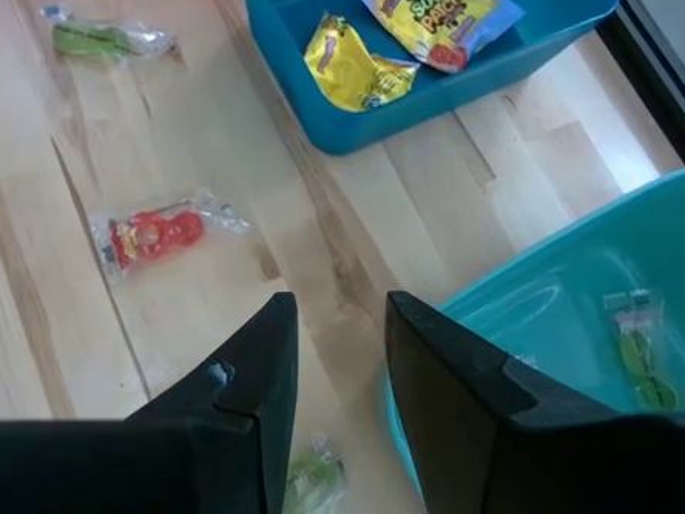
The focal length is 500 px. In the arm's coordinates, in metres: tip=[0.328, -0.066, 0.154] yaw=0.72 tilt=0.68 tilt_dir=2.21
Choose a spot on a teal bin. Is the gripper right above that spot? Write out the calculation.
Teal bin: pixel (659, 243)
Where the gripper would land: (306, 366)
Error right in the image ≈ 0.191 m
Error up in the image ≈ 0.064 m
Image right, in the arm's axes = (cos(yaw), sin(yaw)) = (cos(0.72), sin(0.72)) = (0.752, 0.659)
Image up, in the arm's axes = (-sin(yaw), cos(yaw)) = (-0.659, 0.752)
Move = error right × image right + error up × image up = 0.191 × (0.752, 0.659) + 0.064 × (-0.659, 0.752) = (0.101, 0.174) m
Target = tip + move = (0.328, -0.066) + (0.101, 0.174) = (0.429, 0.108) m
Distance to move = √(0.101² + 0.174²) = 0.201 m
Lined up (within 0.02 m)? 0.201 ≥ 0.02, so no
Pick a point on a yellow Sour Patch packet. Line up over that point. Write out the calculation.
Yellow Sour Patch packet: pixel (361, 79)
Where the gripper would land: (306, 366)
Error right in the image ≈ 0.031 m
Error up in the image ≈ 0.161 m
Image right, in the arm's axes = (cos(yaw), sin(yaw)) = (cos(0.72), sin(0.72)) = (0.752, 0.659)
Image up, in the arm's axes = (-sin(yaw), cos(yaw)) = (-0.659, 0.752)
Move = error right × image right + error up × image up = 0.031 × (0.752, 0.659) + 0.161 × (-0.659, 0.752) = (-0.083, 0.142) m
Target = tip + move = (0.328, -0.066) + (-0.083, 0.142) = (0.245, 0.076) m
Distance to move = √((-0.083)² + 0.142²) = 0.164 m
Lined up before moving (within 0.02 m)? 0.164 ≥ 0.02, so no
